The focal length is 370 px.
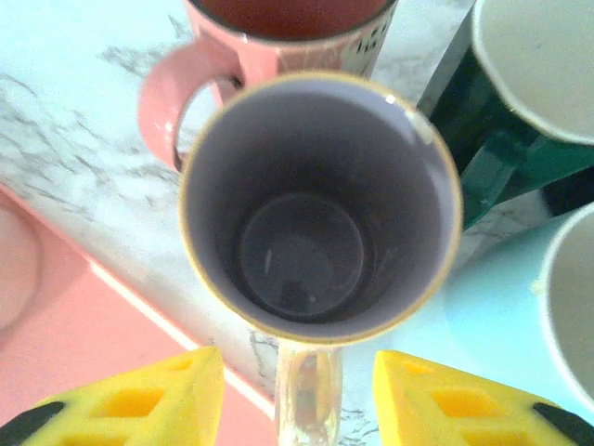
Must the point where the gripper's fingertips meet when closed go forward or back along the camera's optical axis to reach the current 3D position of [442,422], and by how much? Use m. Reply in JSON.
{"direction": "back", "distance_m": 0.035}

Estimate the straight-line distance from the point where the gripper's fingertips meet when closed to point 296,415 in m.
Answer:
0.03

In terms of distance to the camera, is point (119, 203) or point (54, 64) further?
point (54, 64)

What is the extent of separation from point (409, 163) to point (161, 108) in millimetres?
88

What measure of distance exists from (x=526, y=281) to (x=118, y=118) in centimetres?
24.6

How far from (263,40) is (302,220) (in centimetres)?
11.4

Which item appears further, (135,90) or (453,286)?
(135,90)

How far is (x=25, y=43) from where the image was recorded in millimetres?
251

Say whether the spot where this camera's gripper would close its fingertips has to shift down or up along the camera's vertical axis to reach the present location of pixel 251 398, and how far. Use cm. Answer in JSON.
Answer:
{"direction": "down", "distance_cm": 5.7}

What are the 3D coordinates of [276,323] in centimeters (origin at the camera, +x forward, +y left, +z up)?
(10.3, 0.6, -2.8)

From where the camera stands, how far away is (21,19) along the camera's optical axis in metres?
0.26

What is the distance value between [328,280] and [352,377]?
0.06 meters

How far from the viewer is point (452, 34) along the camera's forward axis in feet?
0.87

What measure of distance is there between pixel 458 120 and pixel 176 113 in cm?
11.1

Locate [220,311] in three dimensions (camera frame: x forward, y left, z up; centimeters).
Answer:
(21.2, 4.4, -5.0)

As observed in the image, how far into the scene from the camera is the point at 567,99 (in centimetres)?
14.0

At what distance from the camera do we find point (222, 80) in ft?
0.43

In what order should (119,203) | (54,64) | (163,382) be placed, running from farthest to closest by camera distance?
(54,64) → (119,203) → (163,382)

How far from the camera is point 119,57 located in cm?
25.1

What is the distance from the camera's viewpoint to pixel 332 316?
19.6 cm

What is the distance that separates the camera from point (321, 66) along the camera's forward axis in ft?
0.43

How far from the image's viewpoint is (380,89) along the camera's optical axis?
0.12 metres

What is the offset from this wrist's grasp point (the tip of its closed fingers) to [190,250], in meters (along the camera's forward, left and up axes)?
(0.010, 0.031, 0.029)

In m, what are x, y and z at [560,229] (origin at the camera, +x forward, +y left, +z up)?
(0.124, -0.091, -0.001)

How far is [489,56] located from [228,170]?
104 mm

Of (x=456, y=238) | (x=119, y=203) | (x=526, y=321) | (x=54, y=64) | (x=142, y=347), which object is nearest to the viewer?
(x=456, y=238)

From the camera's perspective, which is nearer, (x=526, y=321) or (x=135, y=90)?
(x=526, y=321)
